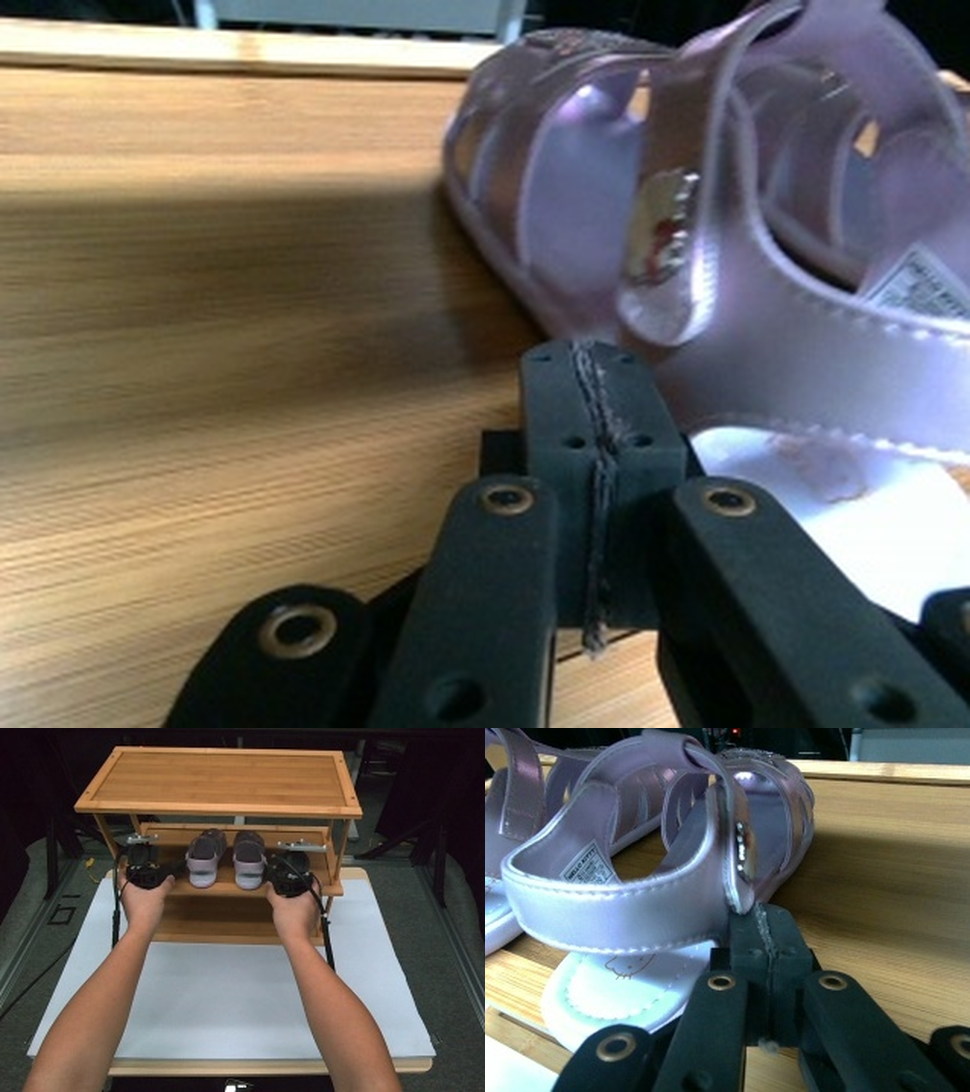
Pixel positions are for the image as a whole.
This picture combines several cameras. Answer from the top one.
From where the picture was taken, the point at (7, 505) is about 102 mm away.
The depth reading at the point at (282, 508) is 110 mm.
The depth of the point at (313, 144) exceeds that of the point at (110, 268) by 45 mm.
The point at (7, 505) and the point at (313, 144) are 119 mm apart.
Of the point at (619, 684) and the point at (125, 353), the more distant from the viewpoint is the point at (125, 353).
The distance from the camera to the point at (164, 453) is 113 mm.
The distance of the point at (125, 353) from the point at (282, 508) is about 45 mm.
